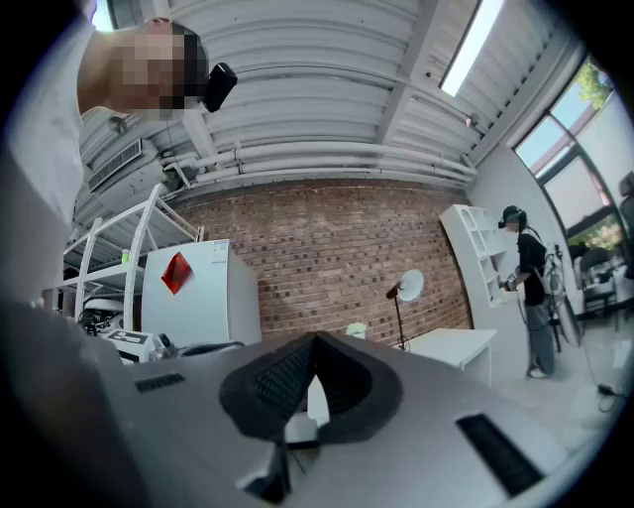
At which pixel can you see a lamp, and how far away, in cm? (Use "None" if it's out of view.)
[404, 289], 65.1 cm
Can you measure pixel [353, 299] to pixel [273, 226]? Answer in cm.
93.9 cm
